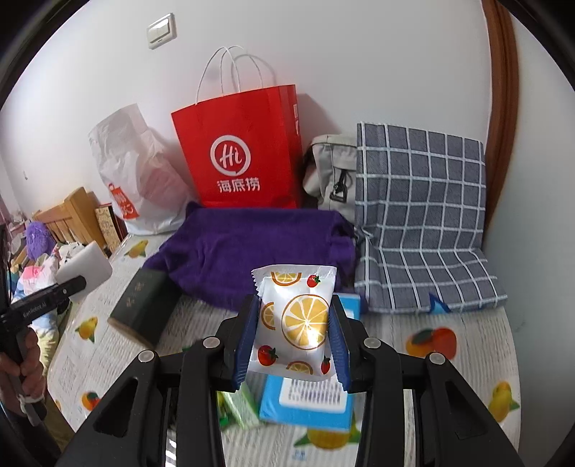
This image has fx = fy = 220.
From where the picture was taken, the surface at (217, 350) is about 7 centimetres away.
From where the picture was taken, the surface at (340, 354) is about 8 centimetres away.
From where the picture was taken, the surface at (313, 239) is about 40 centimetres away.
